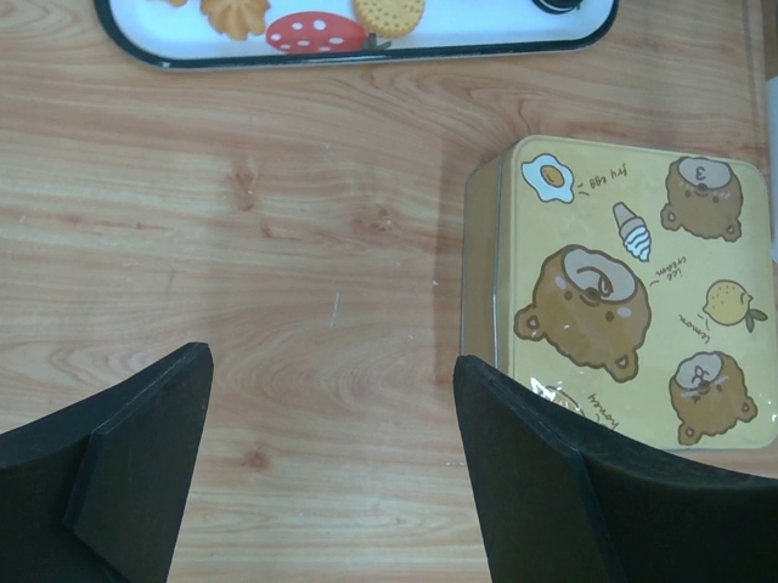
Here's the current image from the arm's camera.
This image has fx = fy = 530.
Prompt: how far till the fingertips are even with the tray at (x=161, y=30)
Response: 10.0 inches

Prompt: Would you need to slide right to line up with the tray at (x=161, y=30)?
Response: no

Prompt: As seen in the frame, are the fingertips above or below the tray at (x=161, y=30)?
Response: below

